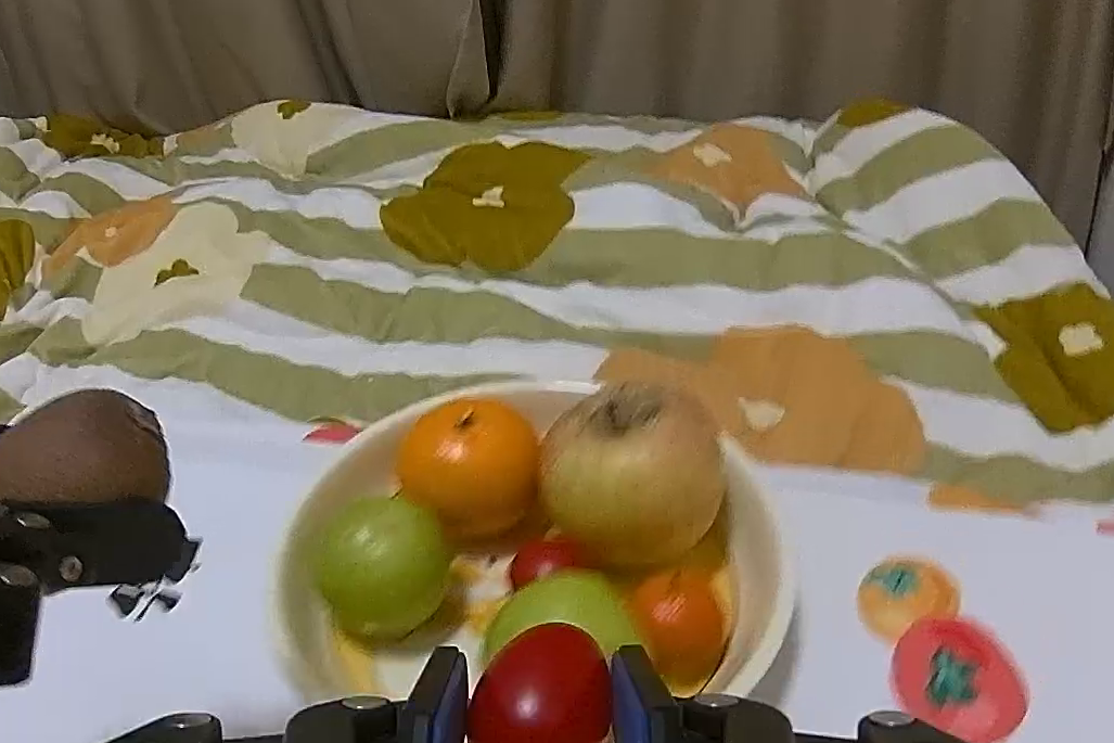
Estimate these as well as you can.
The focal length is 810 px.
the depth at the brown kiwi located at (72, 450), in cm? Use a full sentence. The depth of the brown kiwi located at (72, 450) is 16.1 cm.
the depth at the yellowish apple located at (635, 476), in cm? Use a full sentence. The depth of the yellowish apple located at (635, 476) is 28.3 cm.
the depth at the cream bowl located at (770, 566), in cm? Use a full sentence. The depth of the cream bowl located at (770, 566) is 29.1 cm.
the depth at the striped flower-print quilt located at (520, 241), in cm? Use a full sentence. The depth of the striped flower-print quilt located at (520, 241) is 87.1 cm.
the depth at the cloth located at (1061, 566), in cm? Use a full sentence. The depth of the cloth located at (1061, 566) is 30.8 cm.
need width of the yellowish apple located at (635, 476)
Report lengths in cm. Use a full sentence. Side to side, the width of the yellowish apple located at (635, 476) is about 6.9 cm.
